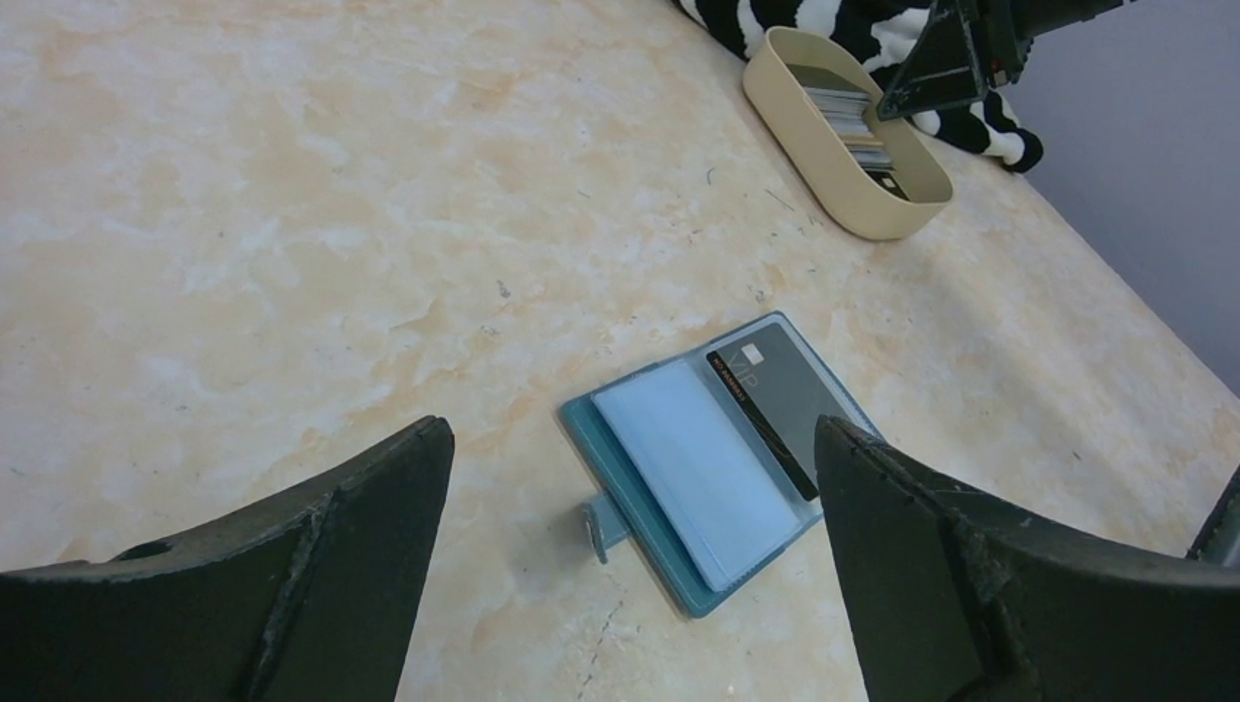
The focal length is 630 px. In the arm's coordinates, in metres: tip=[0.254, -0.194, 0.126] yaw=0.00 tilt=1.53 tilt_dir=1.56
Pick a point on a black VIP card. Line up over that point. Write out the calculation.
Black VIP card: at (781, 394)
Where the gripper would land: (517, 579)
Gap right in the picture ~ 0.119 m
Gap up in the picture ~ 0.102 m
Picture right, in the arm's axes = (cos(yaw), sin(yaw)) = (cos(0.00), sin(0.00)) = (1.000, 0.000)
Picture up, in the arm's axes = (-sin(yaw), cos(yaw)) = (0.000, 1.000)
Move = gap right * picture right + gap up * picture up = 0.119 * (1.000, 0.000) + 0.102 * (0.000, 1.000) = (0.119, 0.102) m
Goal = tip + move = (0.254, -0.194) + (0.119, 0.102) = (0.373, -0.092) m
Length of the move = sqrt(0.119**2 + 0.102**2) = 0.157 m
Lined up already (within 0.02 m)? 0.157 >= 0.02, so no
